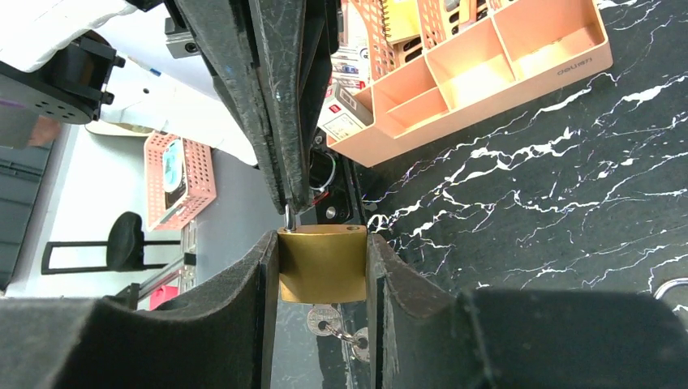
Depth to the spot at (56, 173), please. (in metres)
2.023
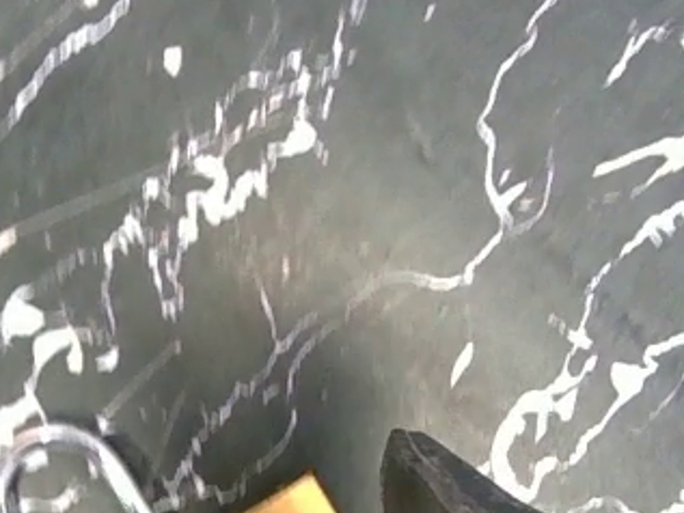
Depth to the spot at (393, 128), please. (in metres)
0.234
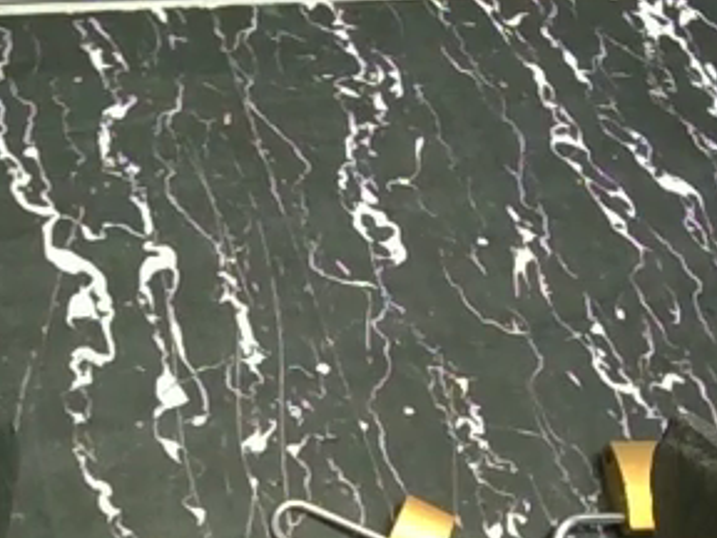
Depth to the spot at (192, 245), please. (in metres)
0.567
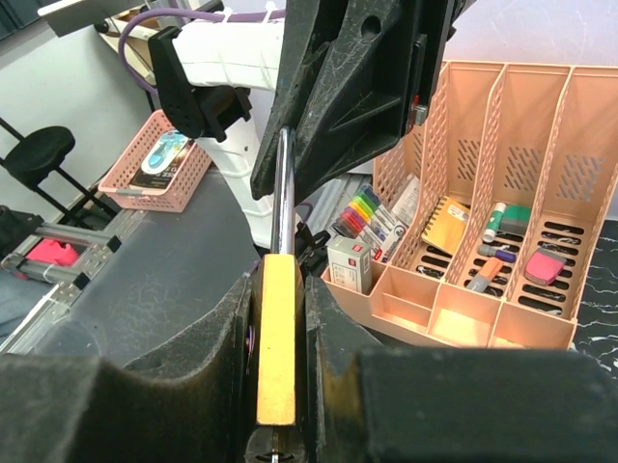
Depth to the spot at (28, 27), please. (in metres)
2.032
